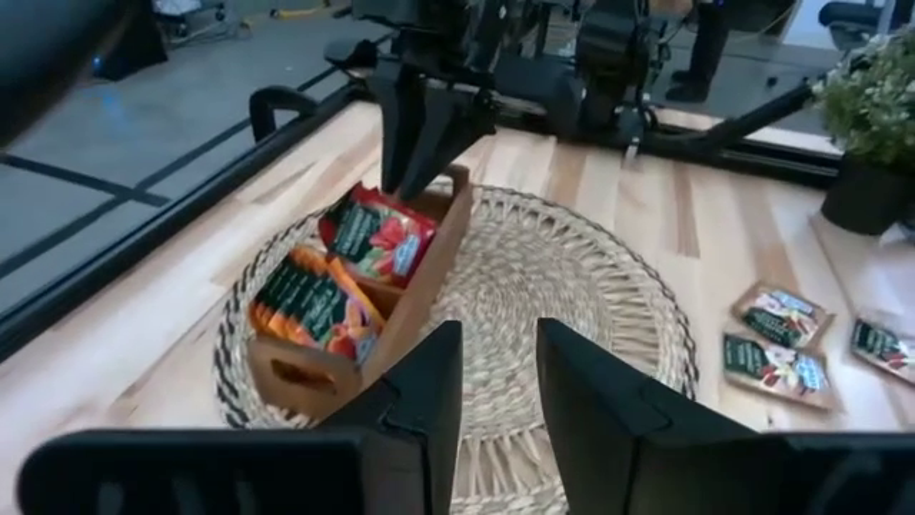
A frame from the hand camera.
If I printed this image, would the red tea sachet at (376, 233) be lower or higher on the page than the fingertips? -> higher
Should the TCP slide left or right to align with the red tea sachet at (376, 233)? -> left
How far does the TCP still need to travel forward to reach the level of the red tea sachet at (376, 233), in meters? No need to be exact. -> approximately 0.24 m
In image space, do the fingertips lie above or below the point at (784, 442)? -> above
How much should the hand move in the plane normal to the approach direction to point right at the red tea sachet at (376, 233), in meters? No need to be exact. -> left 0.07 m and down 0.04 m
